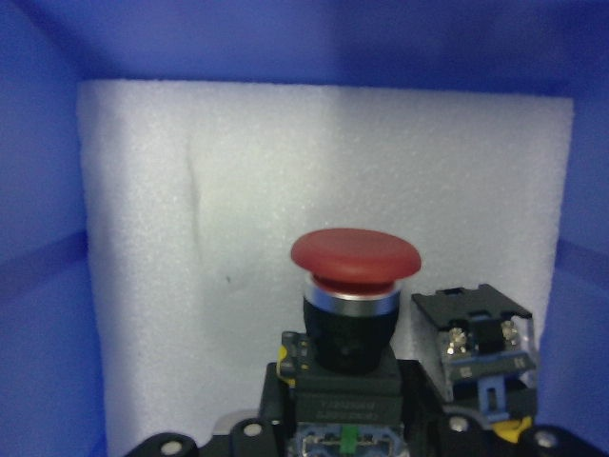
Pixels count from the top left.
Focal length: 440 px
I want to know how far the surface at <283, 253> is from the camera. About 16.3 cm from the camera.
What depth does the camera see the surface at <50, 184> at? 13.8 cm, roughly.
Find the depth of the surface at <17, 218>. Somewhere near 12.3 cm.
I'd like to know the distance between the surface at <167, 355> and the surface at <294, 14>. Straight line: 12.6 cm.
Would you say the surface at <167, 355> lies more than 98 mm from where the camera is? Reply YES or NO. YES.
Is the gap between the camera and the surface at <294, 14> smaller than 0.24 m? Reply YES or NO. YES.
